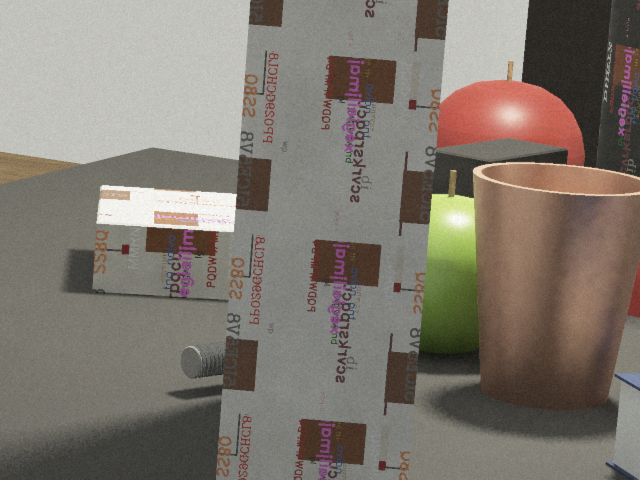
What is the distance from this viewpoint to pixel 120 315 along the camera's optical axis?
105.9cm

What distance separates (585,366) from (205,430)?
0.149 m

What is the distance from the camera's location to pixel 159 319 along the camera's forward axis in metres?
1.057

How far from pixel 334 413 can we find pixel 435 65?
102 millimetres

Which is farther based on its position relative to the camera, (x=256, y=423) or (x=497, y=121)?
(x=497, y=121)

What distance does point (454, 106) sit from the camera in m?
1.280

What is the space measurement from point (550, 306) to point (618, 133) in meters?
0.200

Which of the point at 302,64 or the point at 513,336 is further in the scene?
the point at 513,336

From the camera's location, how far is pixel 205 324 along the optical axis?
1.055 meters

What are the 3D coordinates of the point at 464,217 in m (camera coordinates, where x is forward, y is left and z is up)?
(1.014, -0.055, 0.009)

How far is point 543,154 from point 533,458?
30.8cm

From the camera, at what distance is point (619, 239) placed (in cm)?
94.9

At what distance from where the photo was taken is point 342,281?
738 mm

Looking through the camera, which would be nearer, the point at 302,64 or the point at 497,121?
the point at 302,64

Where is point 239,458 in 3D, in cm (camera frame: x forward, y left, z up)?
(74.8, 2.3, -6.1)

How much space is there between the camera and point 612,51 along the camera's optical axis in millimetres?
1138

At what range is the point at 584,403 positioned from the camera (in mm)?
966
